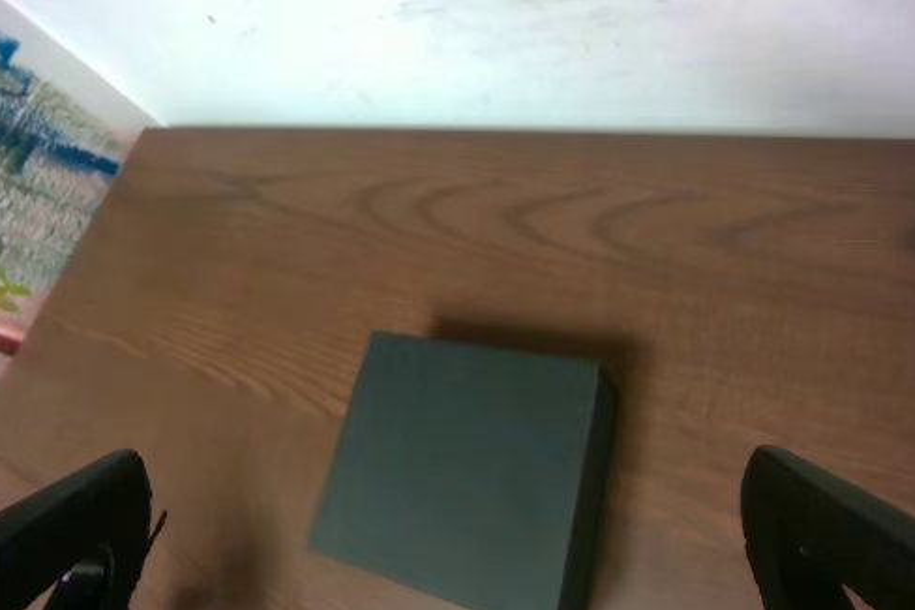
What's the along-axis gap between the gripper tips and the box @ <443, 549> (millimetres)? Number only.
237
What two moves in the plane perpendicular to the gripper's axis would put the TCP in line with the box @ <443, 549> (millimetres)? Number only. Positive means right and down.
[3, 283]
